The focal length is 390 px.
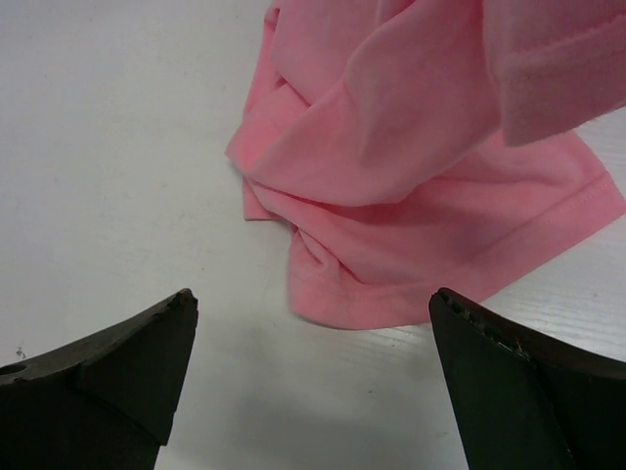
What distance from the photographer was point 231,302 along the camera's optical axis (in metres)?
0.230

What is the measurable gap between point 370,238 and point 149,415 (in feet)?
0.471

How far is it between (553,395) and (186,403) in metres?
0.198

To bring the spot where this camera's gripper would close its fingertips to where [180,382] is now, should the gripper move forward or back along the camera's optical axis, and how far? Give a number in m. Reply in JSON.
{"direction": "back", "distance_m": 0.019}

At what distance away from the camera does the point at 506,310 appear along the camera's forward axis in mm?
195

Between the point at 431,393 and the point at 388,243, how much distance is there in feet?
0.263

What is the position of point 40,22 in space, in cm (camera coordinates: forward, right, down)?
(35.1, -25.3, -20.3)

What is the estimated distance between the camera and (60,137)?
11.98 inches

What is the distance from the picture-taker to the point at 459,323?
0.119 meters

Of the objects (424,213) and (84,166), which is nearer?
(424,213)

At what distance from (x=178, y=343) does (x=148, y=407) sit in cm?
2.5

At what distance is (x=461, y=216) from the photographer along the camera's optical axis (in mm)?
208

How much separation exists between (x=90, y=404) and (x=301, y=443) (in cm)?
14.4

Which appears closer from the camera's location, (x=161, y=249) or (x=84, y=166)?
(x=161, y=249)

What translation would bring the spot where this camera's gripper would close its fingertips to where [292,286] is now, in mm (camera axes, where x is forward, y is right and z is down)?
(71, -11, 2)

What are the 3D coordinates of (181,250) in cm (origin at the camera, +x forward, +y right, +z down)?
(25.0, -8.7, 0.6)

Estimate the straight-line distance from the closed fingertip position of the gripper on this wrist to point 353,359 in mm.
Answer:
72

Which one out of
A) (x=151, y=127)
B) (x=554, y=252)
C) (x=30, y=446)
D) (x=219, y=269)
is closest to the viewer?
(x=30, y=446)

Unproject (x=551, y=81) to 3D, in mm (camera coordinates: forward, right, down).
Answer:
(90, 56, -38)

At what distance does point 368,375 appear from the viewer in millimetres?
201

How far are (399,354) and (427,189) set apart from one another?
0.091m

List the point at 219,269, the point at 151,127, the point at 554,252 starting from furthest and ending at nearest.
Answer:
the point at 151,127 → the point at 219,269 → the point at 554,252

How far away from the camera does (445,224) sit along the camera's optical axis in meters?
0.209

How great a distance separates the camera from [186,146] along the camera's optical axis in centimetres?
27.5

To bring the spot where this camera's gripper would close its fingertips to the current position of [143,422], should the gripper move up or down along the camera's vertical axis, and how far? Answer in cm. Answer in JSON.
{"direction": "down", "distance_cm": 2.5}

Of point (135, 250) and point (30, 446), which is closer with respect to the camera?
point (30, 446)

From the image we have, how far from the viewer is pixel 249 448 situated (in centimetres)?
20.2
